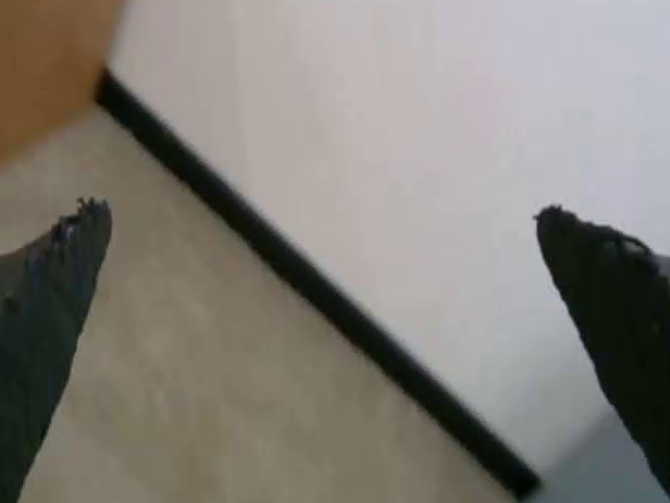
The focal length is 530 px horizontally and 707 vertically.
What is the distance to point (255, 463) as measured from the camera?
0.622 meters

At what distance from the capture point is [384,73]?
706 millimetres

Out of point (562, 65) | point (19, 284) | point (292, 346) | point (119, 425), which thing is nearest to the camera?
point (19, 284)

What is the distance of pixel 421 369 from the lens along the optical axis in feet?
2.755

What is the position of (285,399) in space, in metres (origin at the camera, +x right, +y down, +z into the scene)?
(-0.067, 0.145, 0.699)

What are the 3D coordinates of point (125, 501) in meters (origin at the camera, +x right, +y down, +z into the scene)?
(-0.207, 0.185, 0.512)

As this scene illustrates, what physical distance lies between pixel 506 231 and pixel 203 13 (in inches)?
18.77

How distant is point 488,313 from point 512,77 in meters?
0.254

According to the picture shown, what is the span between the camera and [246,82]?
0.752 metres

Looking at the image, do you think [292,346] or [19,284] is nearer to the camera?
[19,284]

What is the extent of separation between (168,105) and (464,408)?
0.577 meters

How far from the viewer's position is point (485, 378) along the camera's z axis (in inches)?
32.43

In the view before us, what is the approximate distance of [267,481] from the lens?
0.619 metres

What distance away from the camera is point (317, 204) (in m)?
0.791

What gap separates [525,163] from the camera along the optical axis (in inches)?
27.74

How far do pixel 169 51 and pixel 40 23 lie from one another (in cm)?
18.8

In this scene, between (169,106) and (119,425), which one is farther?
(169,106)

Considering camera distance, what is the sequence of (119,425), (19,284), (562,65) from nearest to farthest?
(19,284)
(119,425)
(562,65)

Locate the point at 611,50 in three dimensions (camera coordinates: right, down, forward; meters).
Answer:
(0.319, -0.175, 0.639)

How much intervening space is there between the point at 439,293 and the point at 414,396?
0.137 m

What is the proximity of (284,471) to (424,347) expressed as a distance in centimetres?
28.8

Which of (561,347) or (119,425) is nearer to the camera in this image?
(119,425)

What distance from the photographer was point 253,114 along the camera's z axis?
2.512 ft
